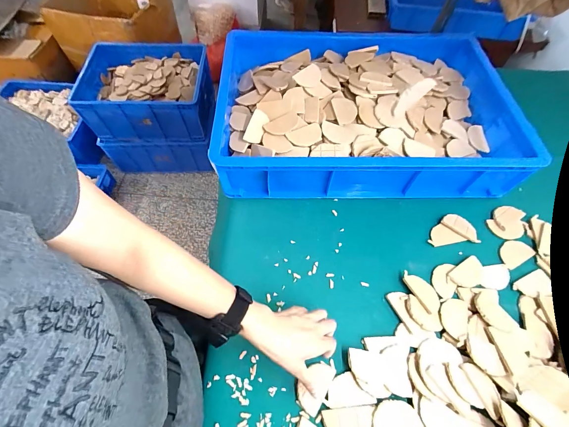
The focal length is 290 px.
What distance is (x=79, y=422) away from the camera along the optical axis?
6.15 inches

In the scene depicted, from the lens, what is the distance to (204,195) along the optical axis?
58.55 inches

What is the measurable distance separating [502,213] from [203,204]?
1221 mm

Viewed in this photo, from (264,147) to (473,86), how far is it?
543 mm

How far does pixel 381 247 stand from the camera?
55.6 cm

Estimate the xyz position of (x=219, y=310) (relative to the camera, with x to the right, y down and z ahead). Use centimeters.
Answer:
(-7.7, 11.5, 34.0)

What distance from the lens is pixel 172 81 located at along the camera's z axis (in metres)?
1.323

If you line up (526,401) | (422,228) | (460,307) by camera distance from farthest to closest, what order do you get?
(422,228) → (460,307) → (526,401)

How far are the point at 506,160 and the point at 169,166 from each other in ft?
4.622

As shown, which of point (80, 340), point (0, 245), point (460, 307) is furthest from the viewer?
point (460, 307)

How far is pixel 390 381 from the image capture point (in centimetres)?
42.6

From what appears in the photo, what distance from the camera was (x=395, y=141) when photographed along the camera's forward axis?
56.9 cm

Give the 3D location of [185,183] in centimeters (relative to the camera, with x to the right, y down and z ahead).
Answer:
(-53.0, -15.8, 153.6)

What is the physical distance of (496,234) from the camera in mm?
567

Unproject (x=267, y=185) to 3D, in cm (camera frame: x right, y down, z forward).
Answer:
(-3.5, -5.6, 58.4)

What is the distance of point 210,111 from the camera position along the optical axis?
145.5 centimetres

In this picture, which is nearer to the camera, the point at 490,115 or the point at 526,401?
the point at 526,401

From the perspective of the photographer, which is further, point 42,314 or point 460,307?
point 460,307

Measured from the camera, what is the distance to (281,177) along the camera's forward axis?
0.580 meters

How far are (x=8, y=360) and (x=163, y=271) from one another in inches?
7.29

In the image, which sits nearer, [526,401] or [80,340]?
[80,340]

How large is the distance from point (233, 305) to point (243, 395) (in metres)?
0.174

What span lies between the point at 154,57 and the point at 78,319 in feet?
5.083
